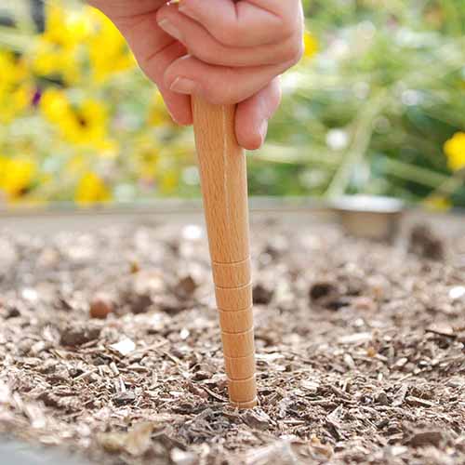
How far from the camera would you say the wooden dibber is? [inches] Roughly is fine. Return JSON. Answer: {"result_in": 18}
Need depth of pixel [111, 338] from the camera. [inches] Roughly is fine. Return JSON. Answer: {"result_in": 22}
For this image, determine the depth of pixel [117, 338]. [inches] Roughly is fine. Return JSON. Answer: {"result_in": 22}
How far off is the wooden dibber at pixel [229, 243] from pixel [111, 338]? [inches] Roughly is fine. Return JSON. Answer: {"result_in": 5}
